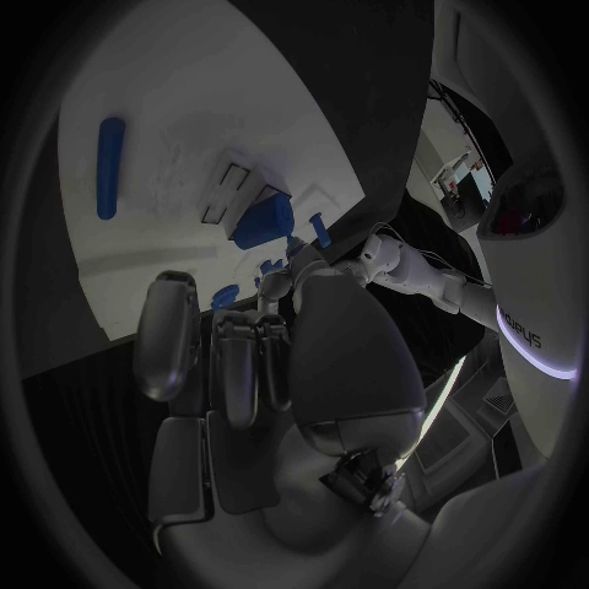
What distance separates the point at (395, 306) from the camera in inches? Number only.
42.3
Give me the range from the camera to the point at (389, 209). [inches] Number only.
17.2
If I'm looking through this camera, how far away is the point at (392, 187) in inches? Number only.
11.7
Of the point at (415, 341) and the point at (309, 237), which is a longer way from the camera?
point at (415, 341)
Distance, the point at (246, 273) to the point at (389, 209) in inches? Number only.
17.8
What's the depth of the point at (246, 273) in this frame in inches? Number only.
12.2
